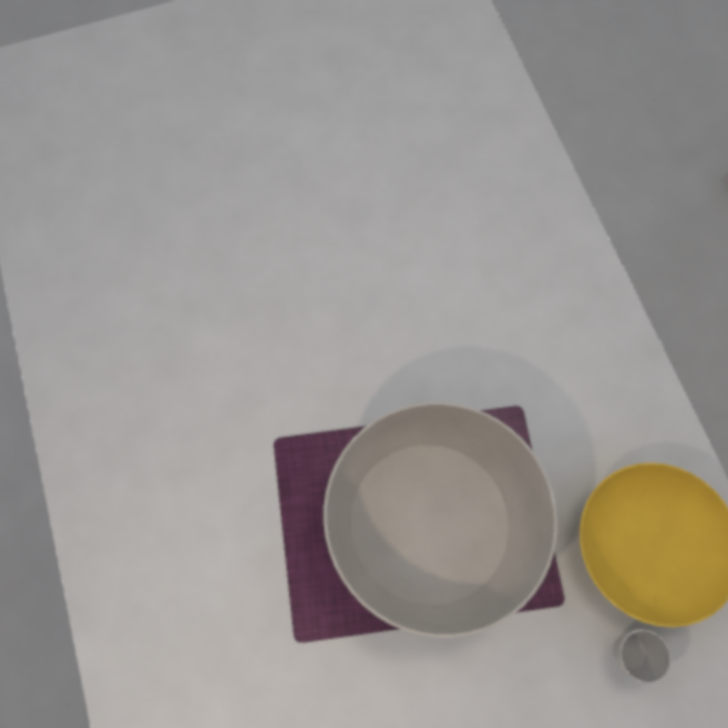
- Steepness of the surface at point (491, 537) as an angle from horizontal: 0 degrees
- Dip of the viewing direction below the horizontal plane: 71 degrees
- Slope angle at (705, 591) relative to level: 46 degrees
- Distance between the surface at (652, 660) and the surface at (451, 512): 28 centimeters
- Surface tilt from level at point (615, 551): 2 degrees
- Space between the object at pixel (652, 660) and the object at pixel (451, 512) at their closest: 12 centimeters
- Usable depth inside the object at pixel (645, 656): 4 centimeters
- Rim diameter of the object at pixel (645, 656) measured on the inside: 5 centimeters
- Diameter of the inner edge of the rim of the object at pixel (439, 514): 25 centimeters
